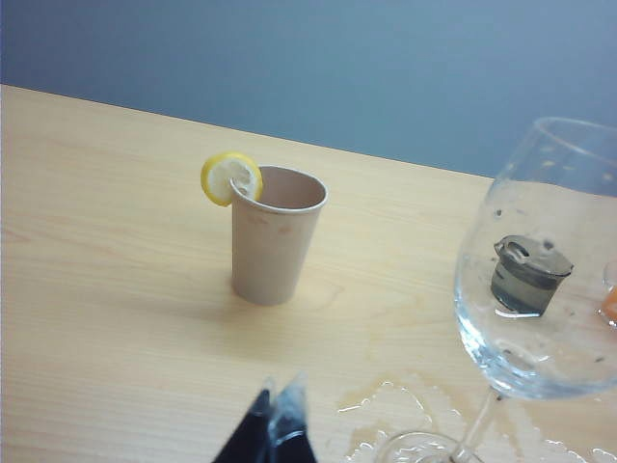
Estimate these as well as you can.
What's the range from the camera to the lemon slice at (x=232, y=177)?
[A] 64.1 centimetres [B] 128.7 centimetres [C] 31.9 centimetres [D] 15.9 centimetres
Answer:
[C] 31.9 centimetres
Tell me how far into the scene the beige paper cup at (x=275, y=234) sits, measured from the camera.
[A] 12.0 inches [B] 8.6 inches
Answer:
[A] 12.0 inches
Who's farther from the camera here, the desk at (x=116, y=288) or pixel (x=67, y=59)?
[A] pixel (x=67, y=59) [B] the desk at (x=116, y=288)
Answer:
[A] pixel (x=67, y=59)
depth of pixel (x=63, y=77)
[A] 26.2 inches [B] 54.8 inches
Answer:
[A] 26.2 inches
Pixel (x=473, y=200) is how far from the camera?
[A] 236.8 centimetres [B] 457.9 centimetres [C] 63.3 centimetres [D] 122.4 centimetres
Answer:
[C] 63.3 centimetres
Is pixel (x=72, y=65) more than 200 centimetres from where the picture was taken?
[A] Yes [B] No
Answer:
[B] No
